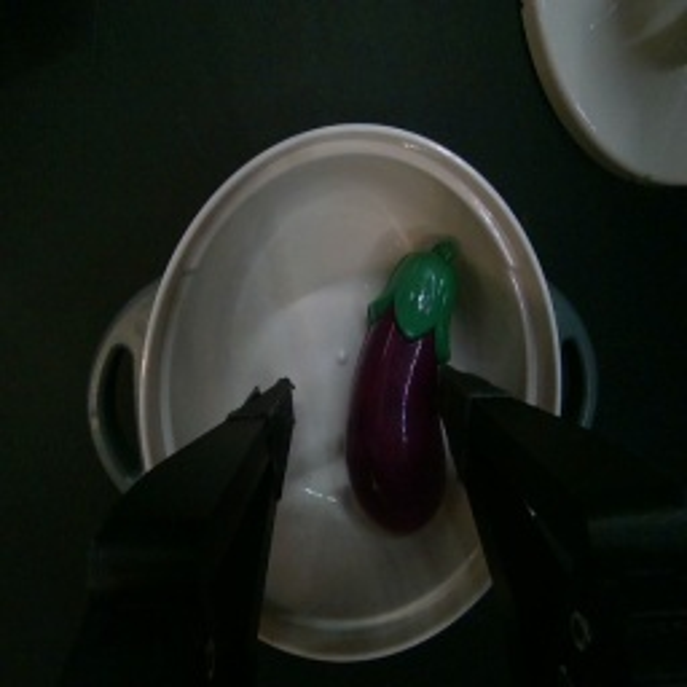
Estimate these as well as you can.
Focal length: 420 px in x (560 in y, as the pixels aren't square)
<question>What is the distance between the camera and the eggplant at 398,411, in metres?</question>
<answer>Somewhere near 0.135 metres.</answer>
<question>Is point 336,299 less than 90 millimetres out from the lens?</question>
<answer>No.</answer>
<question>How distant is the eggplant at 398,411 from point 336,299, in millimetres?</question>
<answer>Close to 38 millimetres.</answer>
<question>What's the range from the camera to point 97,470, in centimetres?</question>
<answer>Approximately 15.5 centimetres.</answer>
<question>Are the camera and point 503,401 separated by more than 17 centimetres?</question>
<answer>No.</answer>
